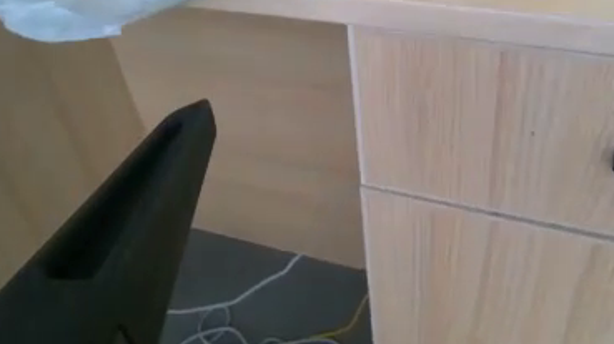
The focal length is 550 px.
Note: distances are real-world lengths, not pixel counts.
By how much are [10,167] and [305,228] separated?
0.568 m

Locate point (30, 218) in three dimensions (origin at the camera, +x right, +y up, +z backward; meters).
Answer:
(-0.522, -0.088, -1.150)

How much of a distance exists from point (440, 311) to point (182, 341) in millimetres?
881

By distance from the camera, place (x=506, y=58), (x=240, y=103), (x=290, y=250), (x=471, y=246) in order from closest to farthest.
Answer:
(x=506, y=58), (x=471, y=246), (x=240, y=103), (x=290, y=250)

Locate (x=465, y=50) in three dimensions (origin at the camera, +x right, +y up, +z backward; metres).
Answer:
(0.092, 0.070, -0.305)

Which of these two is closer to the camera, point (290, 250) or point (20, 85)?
point (20, 85)

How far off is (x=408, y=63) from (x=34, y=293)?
0.280m

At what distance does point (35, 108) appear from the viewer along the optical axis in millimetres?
1090

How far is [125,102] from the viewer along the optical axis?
49.56 inches

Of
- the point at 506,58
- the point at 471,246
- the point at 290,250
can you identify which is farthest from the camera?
the point at 290,250

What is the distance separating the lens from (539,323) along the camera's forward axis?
0.441 m

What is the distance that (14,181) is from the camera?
109.6 cm

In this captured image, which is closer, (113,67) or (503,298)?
(503,298)

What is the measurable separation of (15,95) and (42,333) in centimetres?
109.8

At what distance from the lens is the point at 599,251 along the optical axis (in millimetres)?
375

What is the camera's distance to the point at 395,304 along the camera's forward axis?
1.620 feet

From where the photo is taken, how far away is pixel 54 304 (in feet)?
0.245

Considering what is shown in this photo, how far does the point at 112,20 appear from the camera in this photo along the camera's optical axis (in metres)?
0.314

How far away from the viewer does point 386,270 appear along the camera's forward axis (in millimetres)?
467

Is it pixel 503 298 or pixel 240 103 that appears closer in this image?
pixel 503 298

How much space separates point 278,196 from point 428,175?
0.818 metres

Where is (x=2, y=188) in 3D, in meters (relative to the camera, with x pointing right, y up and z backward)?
(-0.540, -0.028, -1.082)

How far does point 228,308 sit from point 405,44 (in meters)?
1.042
